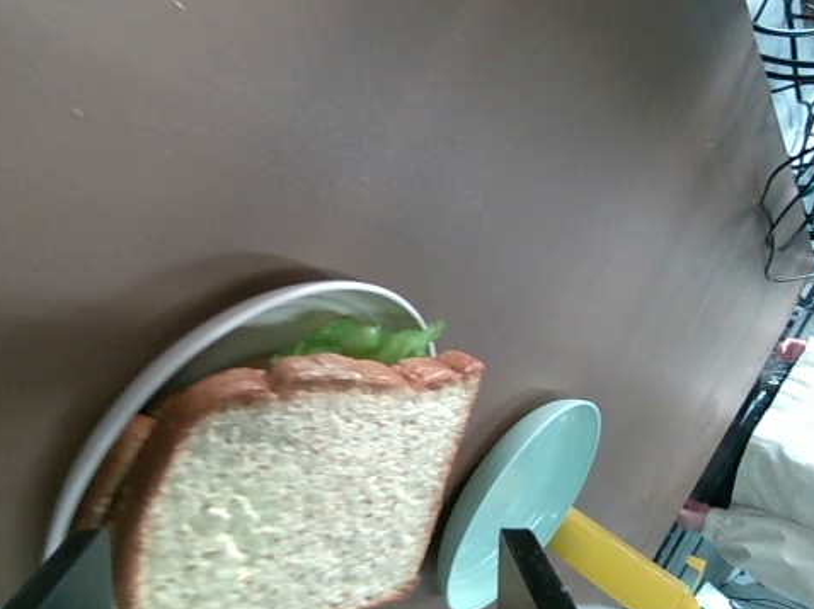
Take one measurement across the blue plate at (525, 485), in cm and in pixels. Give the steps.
Actual size ≈ 18.5 cm
Edges: (448, 601), (582, 400)
Size in pixels = √((582 − 448)² + (601 − 400)²) = 242 px
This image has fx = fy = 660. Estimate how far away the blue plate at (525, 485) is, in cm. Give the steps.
Distance from the camera = focal length × actual size / size in pixels = 660 × 18.5 / 242 = 50.5 cm
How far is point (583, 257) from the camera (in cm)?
45.7
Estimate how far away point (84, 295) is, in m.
0.210
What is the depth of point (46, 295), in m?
0.202
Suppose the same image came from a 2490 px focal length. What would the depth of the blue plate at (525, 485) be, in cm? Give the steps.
Distance from the camera = focal length × actual size / size in pixels = 2490 × 18.5 / 242 = 190.4 cm
